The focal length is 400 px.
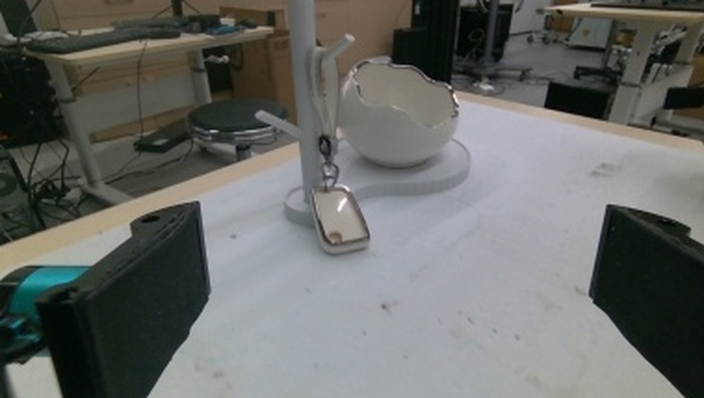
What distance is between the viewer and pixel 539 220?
37.7 centimetres

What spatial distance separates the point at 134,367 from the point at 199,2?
2498 mm

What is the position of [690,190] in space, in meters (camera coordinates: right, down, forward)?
(0.365, -0.009, 0.425)

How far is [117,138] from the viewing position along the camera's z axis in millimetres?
2260

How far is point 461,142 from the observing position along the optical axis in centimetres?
54.5

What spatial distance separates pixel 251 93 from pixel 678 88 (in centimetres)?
215.5

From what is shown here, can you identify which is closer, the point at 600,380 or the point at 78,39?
the point at 600,380

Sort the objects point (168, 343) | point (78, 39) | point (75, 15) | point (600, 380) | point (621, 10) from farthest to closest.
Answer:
point (75, 15)
point (621, 10)
point (78, 39)
point (600, 380)
point (168, 343)

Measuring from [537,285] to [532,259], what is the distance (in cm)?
3.1

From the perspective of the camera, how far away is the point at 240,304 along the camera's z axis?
28.7 cm

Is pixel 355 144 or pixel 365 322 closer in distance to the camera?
pixel 365 322

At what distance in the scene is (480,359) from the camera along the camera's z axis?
24.3 cm

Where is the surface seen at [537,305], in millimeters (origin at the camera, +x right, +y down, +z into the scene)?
(131, 75, 281)

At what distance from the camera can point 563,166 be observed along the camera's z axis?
18.82 inches

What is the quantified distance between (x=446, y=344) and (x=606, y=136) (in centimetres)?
47.1

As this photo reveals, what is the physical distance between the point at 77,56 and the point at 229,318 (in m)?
1.21

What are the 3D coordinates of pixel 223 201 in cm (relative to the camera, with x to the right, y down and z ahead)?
(-13.0, 0.3, 41.1)

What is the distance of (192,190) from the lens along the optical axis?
0.47m

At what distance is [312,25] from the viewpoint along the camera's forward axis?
311mm

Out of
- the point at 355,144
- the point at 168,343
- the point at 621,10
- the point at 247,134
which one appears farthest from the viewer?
the point at 621,10

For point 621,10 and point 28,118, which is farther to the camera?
point 28,118

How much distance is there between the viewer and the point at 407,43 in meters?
3.09

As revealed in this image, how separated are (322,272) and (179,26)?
4.918 ft
